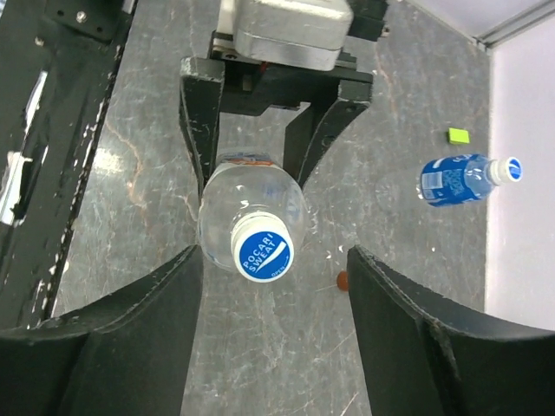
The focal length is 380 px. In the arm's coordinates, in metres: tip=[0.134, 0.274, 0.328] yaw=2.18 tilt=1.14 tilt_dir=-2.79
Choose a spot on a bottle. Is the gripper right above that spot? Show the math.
Bottle: at (253, 211)
Going straight down, the gripper lands at: (241, 255)
Gap right in the image ≈ 0.015 m
Gap up in the image ≈ 0.025 m
Image right, in the arm's axes = (cos(yaw), sin(yaw)) = (cos(2.18), sin(2.18)) = (-0.572, 0.820)
Image up, in the arm's axes = (-sin(yaw), cos(yaw)) = (-0.820, -0.572)
Move = gap right * image right + gap up * image up = 0.015 * (-0.572, 0.820) + 0.025 * (-0.820, -0.572) = (-0.029, -0.002) m
New position = tip + move = (0.134, 0.274) + (-0.029, -0.002) = (0.105, 0.272) m
Distance to move = sqrt((-0.029)^2 + (-0.002)^2) = 0.029 m
Lined up (within 0.02 m)? 0.029 >= 0.02, so no
